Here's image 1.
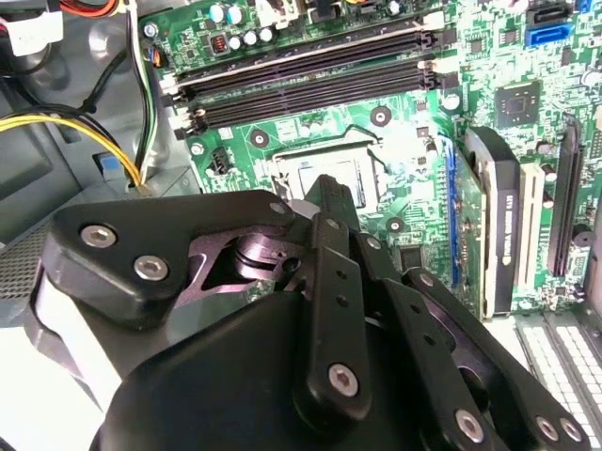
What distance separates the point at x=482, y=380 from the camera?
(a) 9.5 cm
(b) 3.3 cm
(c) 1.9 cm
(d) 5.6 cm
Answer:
a
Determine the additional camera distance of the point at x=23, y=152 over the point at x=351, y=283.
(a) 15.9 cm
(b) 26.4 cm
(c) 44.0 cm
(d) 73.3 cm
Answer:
a
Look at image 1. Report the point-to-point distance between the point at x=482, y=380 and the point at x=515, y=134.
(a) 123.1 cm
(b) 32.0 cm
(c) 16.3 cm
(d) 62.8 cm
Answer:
c
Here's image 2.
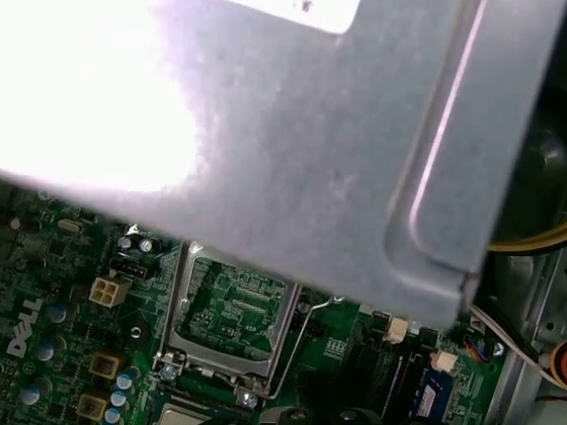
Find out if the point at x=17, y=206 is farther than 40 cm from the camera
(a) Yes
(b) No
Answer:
b
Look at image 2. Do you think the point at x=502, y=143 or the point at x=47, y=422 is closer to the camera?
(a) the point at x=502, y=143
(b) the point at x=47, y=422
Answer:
a
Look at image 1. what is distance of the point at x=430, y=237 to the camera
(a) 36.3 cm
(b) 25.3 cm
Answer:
b
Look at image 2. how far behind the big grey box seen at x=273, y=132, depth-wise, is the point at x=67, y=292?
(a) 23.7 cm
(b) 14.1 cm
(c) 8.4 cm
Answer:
b
